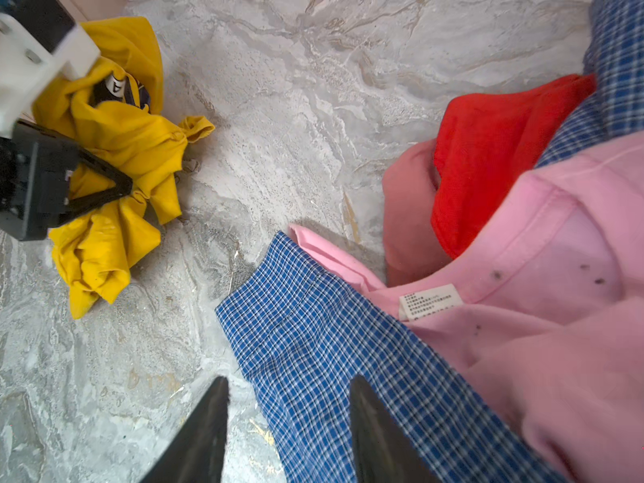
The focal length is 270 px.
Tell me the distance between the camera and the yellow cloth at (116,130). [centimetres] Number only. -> 20.4
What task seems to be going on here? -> Sorting or picking up clothes
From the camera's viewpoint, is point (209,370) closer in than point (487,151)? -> nope
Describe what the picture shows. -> A pile of pink, red and blue checked fabric lies on a grey marbled surface, with a yellow cloth at the upper left beside a black and white gripper-like device and two dark gripper fingers at the bottom edge.
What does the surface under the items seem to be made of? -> It looks like grey marble or a marble-patterned material.
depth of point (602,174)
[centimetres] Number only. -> 12.6
